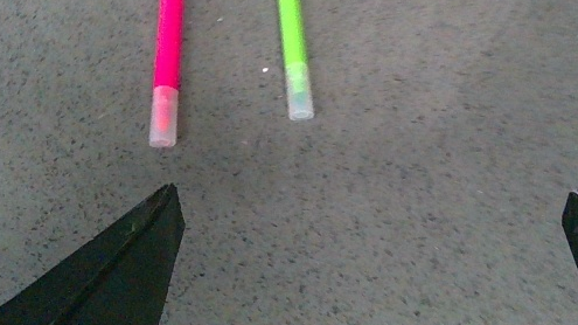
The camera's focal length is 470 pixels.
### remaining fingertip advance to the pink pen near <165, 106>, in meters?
~0.163 m

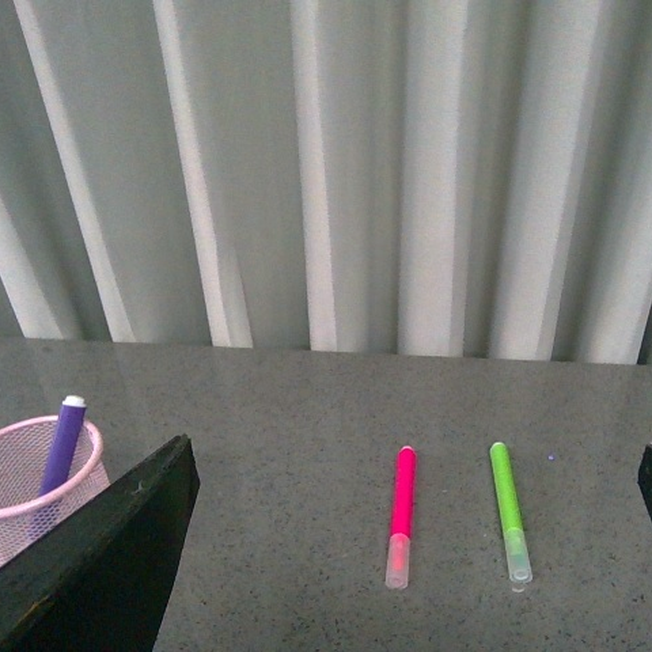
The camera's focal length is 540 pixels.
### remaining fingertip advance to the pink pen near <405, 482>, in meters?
~0.247 m

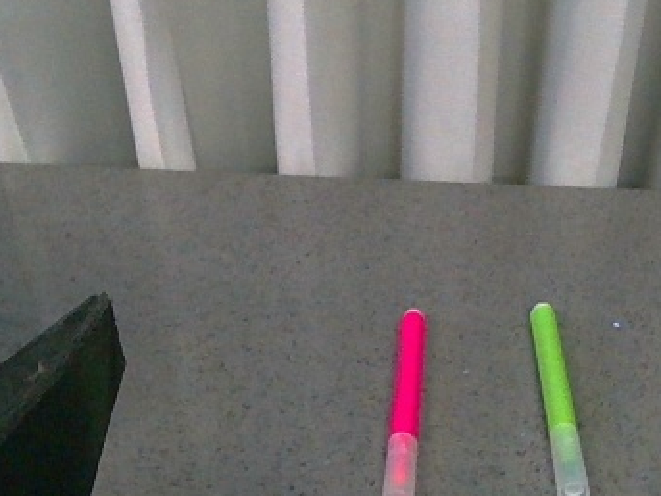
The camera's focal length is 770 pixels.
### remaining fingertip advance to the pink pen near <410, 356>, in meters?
~0.252 m

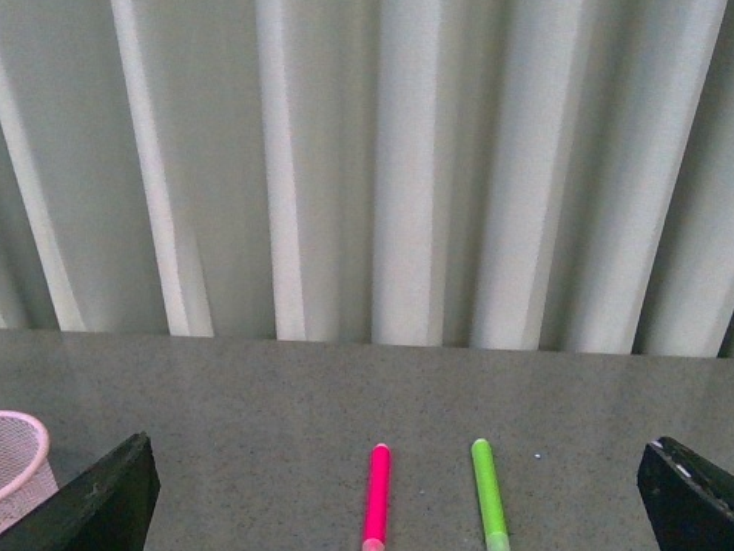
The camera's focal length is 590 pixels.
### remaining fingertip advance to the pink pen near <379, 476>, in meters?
~0.257 m

